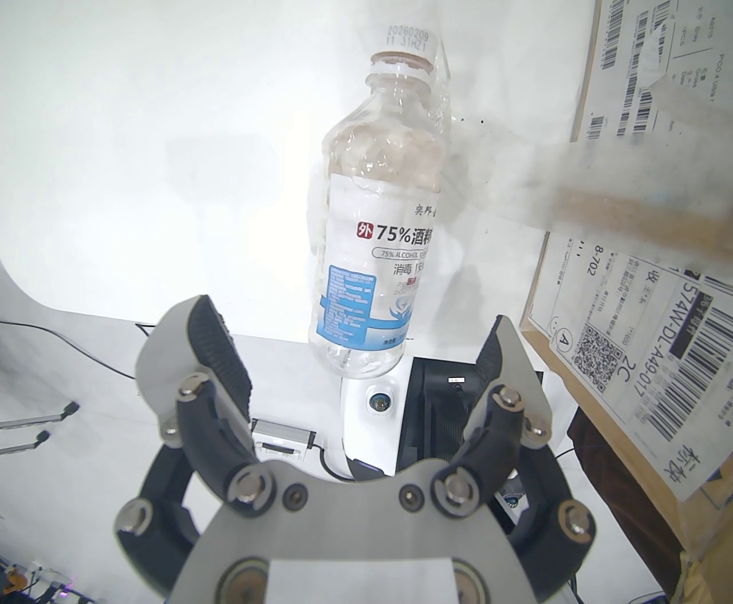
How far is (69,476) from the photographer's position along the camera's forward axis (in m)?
1.42

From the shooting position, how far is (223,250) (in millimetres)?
205

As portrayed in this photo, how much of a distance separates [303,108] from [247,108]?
0.114ft

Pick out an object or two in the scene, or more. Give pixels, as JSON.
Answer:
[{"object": "bottle", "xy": [378, 228]}]

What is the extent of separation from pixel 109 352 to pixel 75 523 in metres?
1.56

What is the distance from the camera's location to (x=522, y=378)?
9.1 cm

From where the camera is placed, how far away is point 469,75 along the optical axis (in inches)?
5.85

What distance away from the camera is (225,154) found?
0.17 meters

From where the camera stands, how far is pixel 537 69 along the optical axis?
0.14 metres

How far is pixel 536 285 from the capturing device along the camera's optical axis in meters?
0.21

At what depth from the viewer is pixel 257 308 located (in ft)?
0.74

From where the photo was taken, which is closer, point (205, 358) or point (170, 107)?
point (205, 358)

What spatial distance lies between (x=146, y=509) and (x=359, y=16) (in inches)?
8.81

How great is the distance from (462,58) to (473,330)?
0.605 feet

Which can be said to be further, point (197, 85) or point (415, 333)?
point (415, 333)

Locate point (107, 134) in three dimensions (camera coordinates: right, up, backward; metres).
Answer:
(-0.167, 0.114, -0.170)

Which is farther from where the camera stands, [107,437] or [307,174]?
[107,437]

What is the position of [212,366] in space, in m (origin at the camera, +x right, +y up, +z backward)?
(-0.048, -0.021, -0.090)
